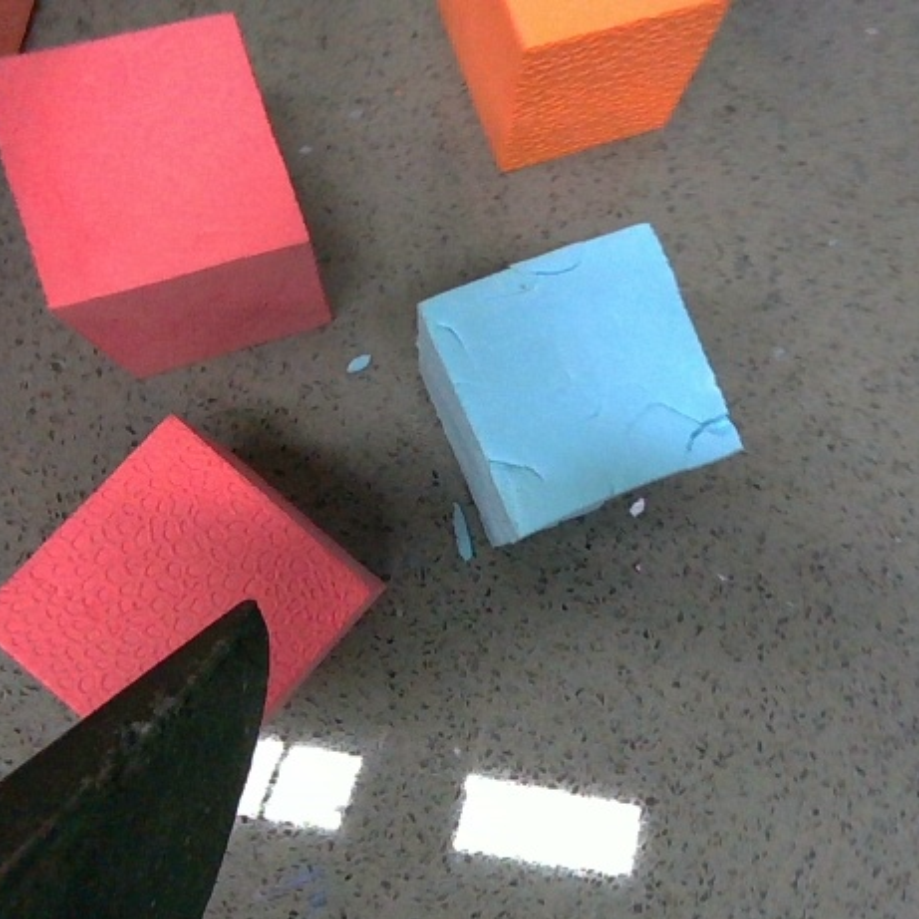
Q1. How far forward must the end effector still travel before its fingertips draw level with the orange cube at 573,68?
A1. 15.9 cm

